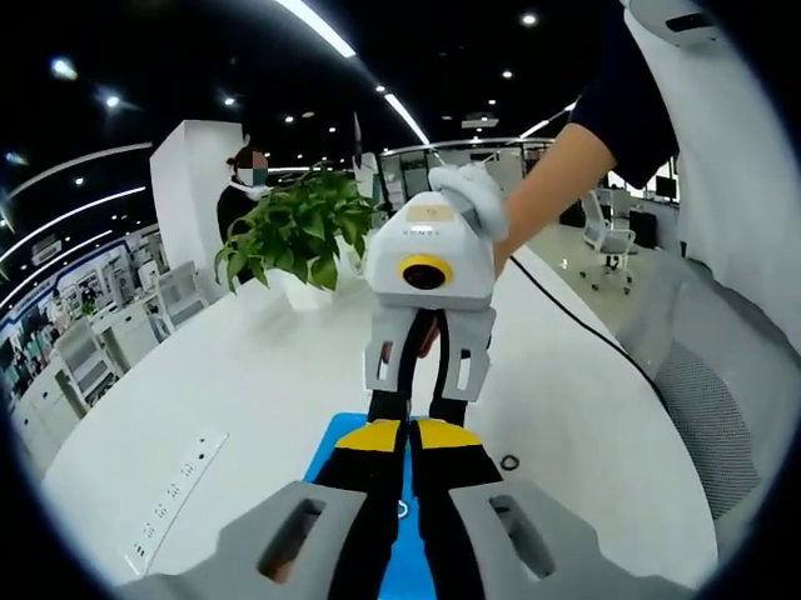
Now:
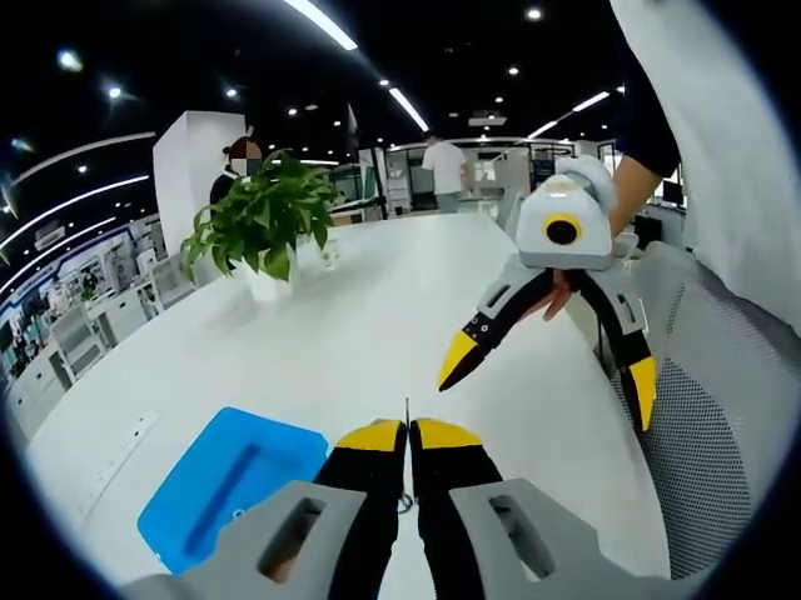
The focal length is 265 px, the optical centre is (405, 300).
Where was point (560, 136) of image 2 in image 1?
[551, 135]
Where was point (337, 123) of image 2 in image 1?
[332, 129]
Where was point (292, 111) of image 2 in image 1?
[288, 119]
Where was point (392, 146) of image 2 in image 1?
[385, 151]
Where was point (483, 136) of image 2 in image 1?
[476, 138]
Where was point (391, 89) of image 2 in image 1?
[386, 95]
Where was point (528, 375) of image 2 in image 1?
[571, 359]
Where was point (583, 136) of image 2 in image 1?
hidden
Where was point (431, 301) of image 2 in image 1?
hidden
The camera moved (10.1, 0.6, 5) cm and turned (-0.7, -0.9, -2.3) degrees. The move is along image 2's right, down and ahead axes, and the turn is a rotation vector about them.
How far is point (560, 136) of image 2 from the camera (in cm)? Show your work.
In image 1: (551, 135)
Lens distortion: too large to triangulate
Depth by eye ≈ 470.4 cm
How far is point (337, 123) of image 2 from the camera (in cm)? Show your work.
In image 1: (332, 129)
Lens distortion: too large to triangulate
Depth by eye ≈ 407.4 cm
